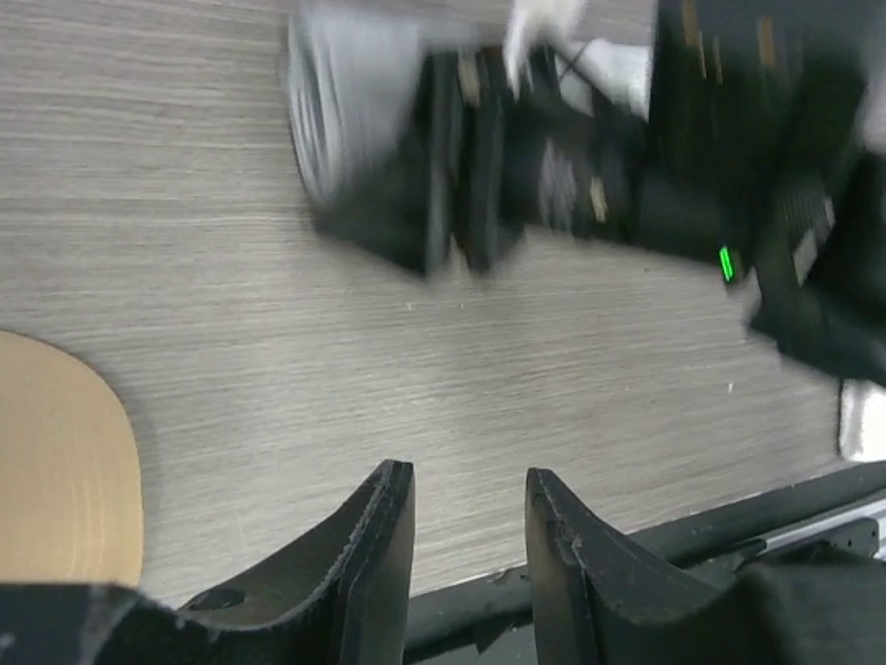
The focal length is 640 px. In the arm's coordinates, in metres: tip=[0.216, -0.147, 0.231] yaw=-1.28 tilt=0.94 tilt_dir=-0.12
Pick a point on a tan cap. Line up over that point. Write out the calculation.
Tan cap: pixel (49, 497)
Where the gripper would land: (268, 414)
Gap right in the picture ≈ -0.097 m
Gap up in the picture ≈ -0.031 m
Picture right, in the arm's axes = (cos(yaw), sin(yaw)) = (cos(-1.28), sin(-1.28)) = (0.287, -0.958)
Picture up, in the arm's axes = (-sin(yaw), cos(yaw)) = (0.958, 0.287)
Move = gap right × picture right + gap up × picture up = -0.097 × (0.287, -0.958) + (-0.031) × (0.958, 0.287) = (-0.058, 0.084) m
Goal = tip + move = (0.216, -0.147) + (-0.058, 0.084) = (0.158, -0.063) m
Distance to move = √((-0.058)² + 0.084²) = 0.102 m
Lined up before moving (within 0.02 m)? 0.102 ≥ 0.02, so no
